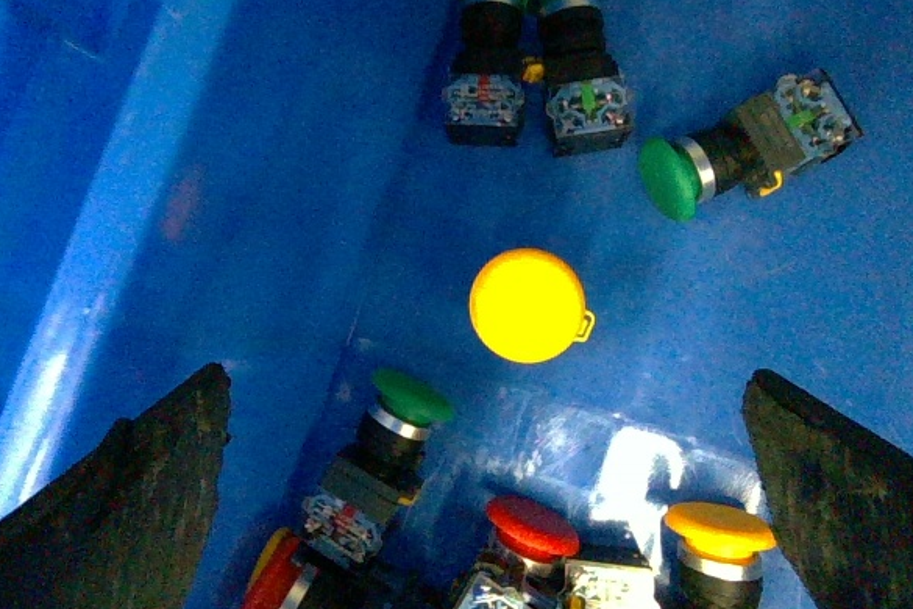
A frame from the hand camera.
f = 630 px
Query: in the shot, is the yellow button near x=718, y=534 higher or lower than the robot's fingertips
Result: lower
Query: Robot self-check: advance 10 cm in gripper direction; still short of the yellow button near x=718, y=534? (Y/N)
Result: N
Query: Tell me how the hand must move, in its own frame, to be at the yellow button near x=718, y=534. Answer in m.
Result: right: 0.099 m, down: 0.134 m, forward: 0.064 m
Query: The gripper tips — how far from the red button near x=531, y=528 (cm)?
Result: ~15.9 cm
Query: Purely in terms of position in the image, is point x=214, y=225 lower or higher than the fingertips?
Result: higher
